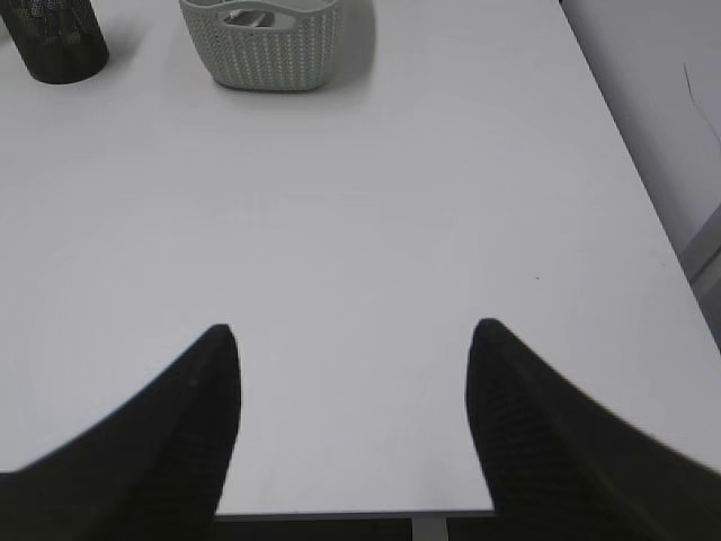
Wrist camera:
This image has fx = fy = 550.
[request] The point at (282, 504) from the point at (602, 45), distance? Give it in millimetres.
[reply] Approx. 542 mm.
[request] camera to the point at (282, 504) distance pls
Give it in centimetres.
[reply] Approx. 30.6 cm.
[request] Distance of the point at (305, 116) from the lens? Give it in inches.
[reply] Approx. 19.8 in.
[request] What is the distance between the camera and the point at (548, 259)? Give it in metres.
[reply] Approx. 0.410 m.
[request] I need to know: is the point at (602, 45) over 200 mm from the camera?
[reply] Yes.
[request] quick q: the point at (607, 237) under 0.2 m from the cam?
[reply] No.
